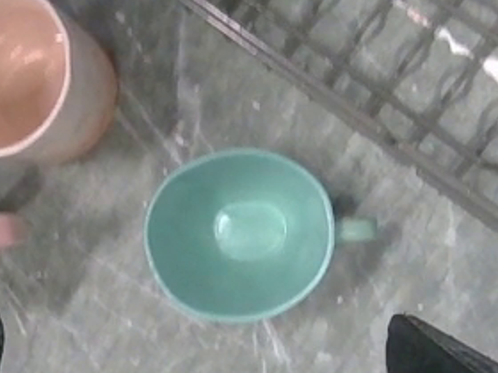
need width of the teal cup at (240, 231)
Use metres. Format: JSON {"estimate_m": 0.093}
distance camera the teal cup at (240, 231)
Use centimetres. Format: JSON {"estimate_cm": 40.5}
